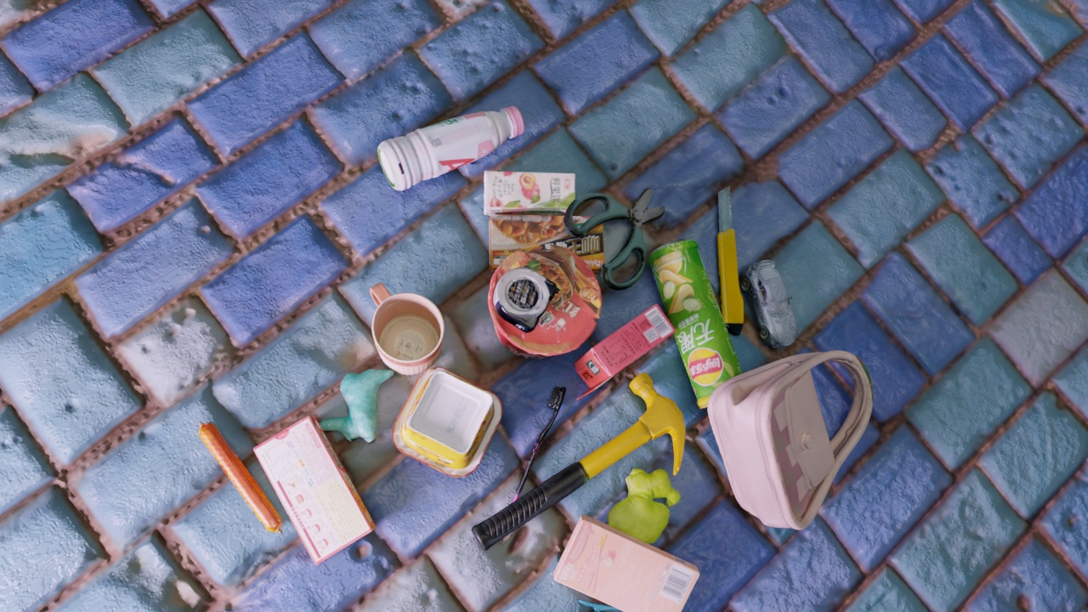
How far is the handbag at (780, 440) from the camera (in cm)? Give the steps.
Edges: (797, 354), (796, 530)
Physical span across the line of sight ≈ 22.1 cm
Apparent span = √((797 - 796)² + (530 - 354)²) = 176 px
Focal length ≈ 780 px
Depth = focal length × physical span / apparent span = 780 × 22.1 / 176 = 97.9 cm
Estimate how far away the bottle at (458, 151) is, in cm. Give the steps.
Edges: (382, 170), (521, 113)
Physical span across the line of sight ≈ 20.0 cm
Apparent span = √((521 - 382)² + (170 - 113)²) = 150 px
Depth = focal length × physical span / apparent span = 780 × 20.0 / 150 = 104.0 cm
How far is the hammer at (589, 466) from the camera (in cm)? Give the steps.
Edges: (484, 547), (655, 388)
Physical span across the line of sight ≈ 28.7 cm
Apparent span = √((655 - 484)² + (547 - 388)²) = 233 px
Depth = focal length × physical span / apparent span = 780 × 28.7 / 233 = 96.1 cm
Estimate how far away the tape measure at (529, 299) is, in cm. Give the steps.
Edges: (536, 271), (506, 320)
Physical span across the line of sight ≈ 6.7 cm
Apparent span = √((536 - 506)² + (320 - 271)²) = 57 px
Depth = focal length × physical span / apparent span = 780 × 6.7 / 57 = 91.7 cm
